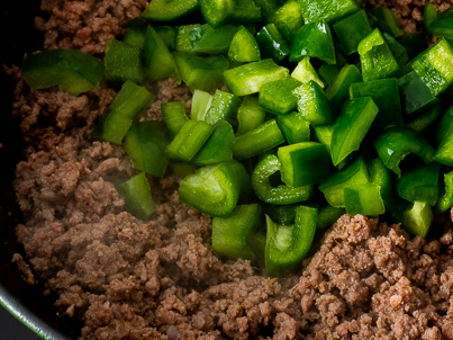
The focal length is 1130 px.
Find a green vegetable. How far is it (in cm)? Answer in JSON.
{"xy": [215, 188], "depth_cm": 38.1}
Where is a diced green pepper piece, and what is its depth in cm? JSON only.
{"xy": [62, 71], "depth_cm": 39.9}
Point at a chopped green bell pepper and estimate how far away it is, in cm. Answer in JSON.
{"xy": [289, 242], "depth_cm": 37.8}
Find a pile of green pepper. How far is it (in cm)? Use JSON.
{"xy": [298, 101], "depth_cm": 39.3}
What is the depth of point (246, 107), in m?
0.403
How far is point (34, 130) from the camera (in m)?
0.392
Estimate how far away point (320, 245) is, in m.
0.377
